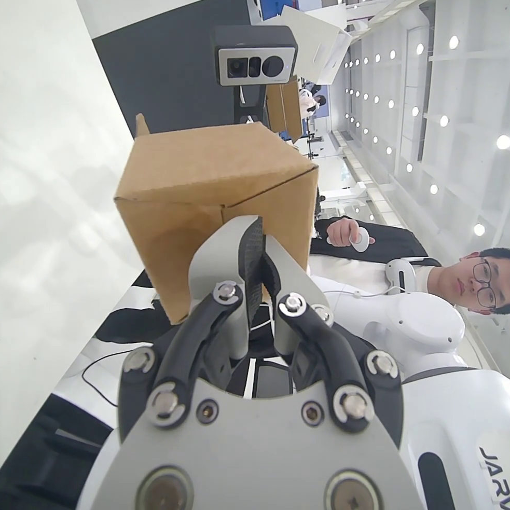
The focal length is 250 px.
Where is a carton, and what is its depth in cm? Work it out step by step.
Position in the image: (206, 169)
Opposite edges: (128, 232), (306, 158)
Size in the image = √((306 − 128)² + (232 − 158)²) = 193 px
Physical size ≈ 8.7 cm
Depth = focal length × physical size / size in the image = 250 × 8.7 / 193 = 11.3 cm
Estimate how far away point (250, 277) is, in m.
0.115
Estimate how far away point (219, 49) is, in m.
0.181
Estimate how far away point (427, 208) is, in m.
5.677
